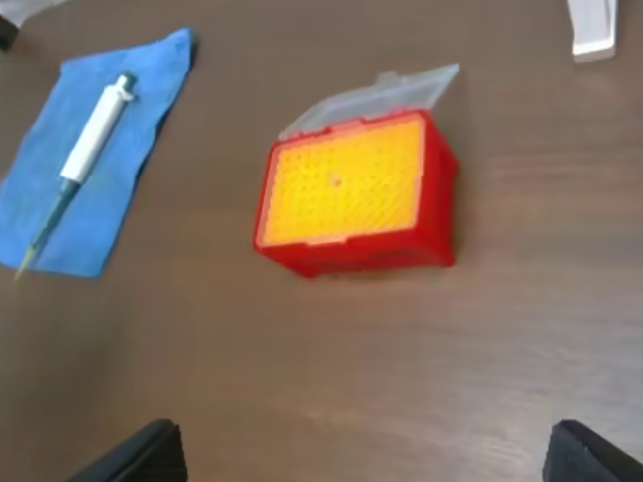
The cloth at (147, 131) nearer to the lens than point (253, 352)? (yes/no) no
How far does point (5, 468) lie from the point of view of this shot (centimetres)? 52 cm
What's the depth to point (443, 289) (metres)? 0.34 m
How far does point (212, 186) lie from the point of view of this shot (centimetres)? 51 cm
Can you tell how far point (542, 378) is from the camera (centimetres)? 28 cm
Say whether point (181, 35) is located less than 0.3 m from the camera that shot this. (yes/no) no
